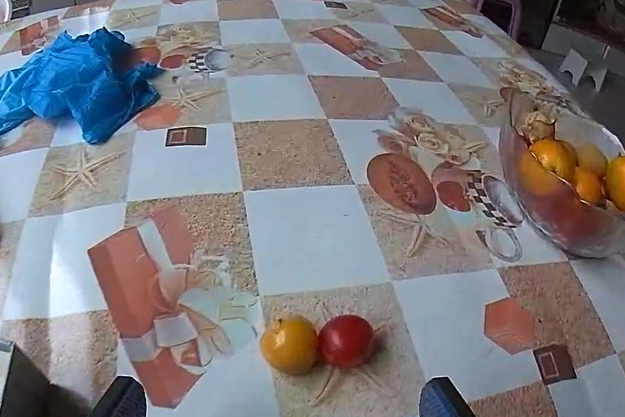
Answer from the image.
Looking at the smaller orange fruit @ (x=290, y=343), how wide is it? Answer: 2.1 cm
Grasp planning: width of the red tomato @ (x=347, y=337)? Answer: 2.2 cm
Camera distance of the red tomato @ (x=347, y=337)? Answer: 15.7 cm
